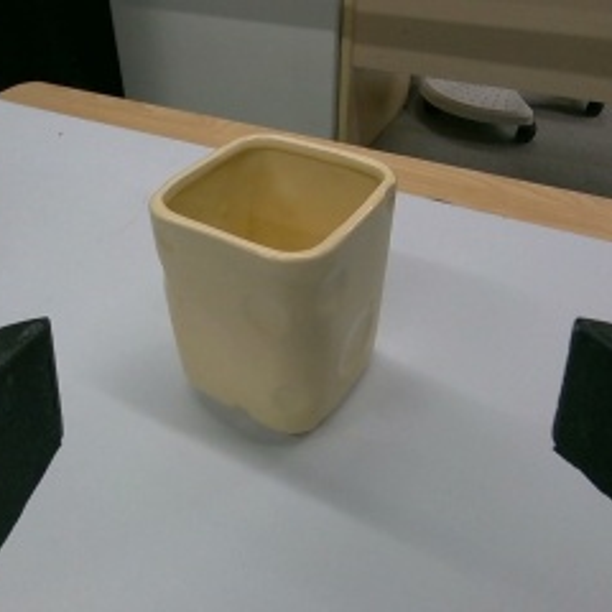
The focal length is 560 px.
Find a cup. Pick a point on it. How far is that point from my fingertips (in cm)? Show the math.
Where the fingertips would meet: at (299, 348), depth ≈ 11.2 cm
Cup: at (274, 215), depth ≈ 27.6 cm
Ahead = object depth - fingertip depth = 27.6 - 11.2 = 16.4 cm
Right of the fingertips ≈ 0.0 cm
Down from the fingertips ≈ -5.4 cm
Straight-line distance = sqrt(ahead^2 + right^2 + down^2) = sqrt(16.4^2 + 0.0^2 + (-5.4)^2) = 17.3 cm
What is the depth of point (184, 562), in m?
0.22
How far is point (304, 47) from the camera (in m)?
1.43
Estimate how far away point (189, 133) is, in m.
0.55
